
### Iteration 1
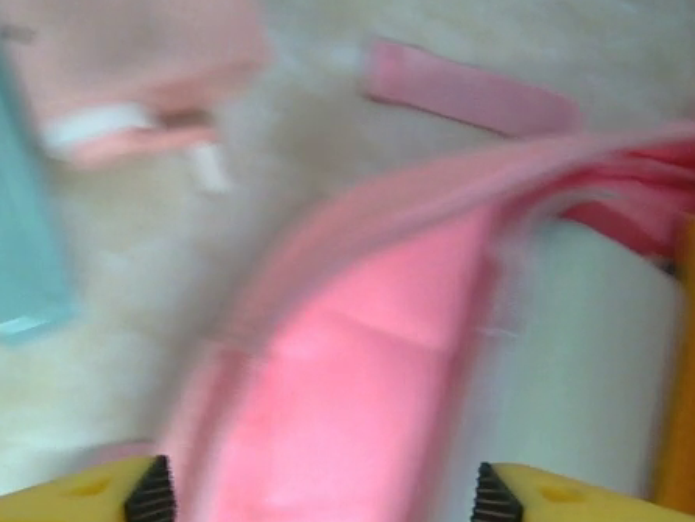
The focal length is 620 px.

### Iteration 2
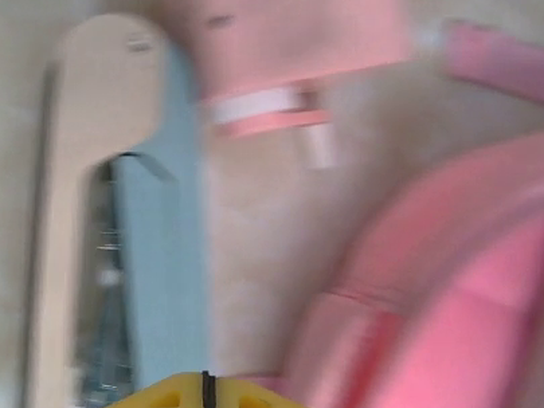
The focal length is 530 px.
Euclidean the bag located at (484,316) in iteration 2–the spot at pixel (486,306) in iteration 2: 0.4 centimetres
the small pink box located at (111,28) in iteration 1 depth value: 17.8 centimetres
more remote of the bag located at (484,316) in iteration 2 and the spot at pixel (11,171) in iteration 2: the bag located at (484,316) in iteration 2
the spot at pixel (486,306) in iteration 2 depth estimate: 23.5 centimetres
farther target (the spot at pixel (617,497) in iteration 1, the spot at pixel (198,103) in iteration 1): the spot at pixel (198,103) in iteration 1
